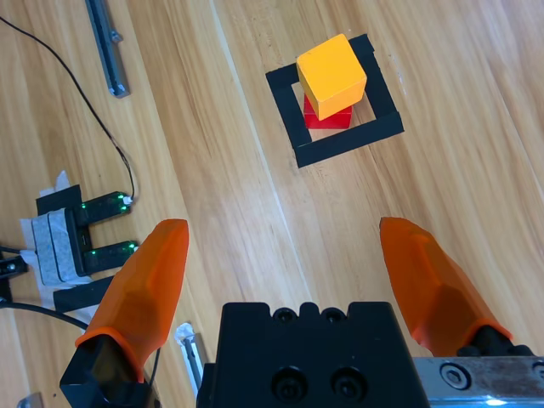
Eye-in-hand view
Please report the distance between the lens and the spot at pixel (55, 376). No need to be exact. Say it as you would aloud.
Fourteen inches

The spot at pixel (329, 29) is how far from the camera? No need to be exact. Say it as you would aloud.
Thirteen inches

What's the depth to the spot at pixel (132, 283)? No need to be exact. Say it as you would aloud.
Four inches

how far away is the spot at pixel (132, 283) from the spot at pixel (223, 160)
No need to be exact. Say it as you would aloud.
Ten inches

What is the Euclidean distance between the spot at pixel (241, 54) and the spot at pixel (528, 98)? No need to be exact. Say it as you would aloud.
Ten inches

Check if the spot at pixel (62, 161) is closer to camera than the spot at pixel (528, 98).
Nope

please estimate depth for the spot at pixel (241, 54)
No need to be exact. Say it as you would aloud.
Thirteen inches

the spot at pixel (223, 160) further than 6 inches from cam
Yep

